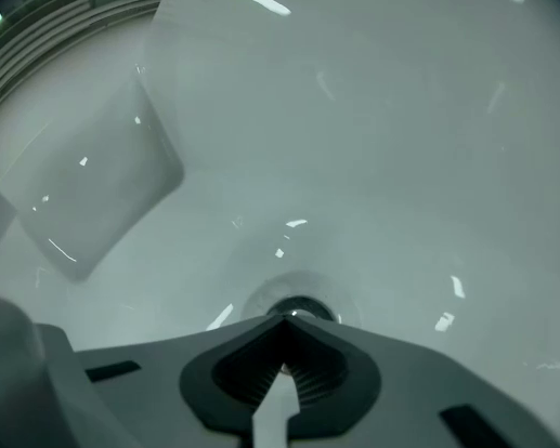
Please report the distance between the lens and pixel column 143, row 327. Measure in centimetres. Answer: The depth is 23.2 centimetres.
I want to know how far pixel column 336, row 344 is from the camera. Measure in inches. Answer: Depth: 2.4 inches.
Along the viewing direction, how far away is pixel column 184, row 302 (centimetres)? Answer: Maybe 24.9 centimetres.
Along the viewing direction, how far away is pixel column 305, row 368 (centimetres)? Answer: Roughly 7.2 centimetres from the viewpoint.
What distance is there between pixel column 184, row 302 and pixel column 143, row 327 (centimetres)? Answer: ~11.6 centimetres
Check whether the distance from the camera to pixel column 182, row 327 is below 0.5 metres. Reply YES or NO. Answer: YES
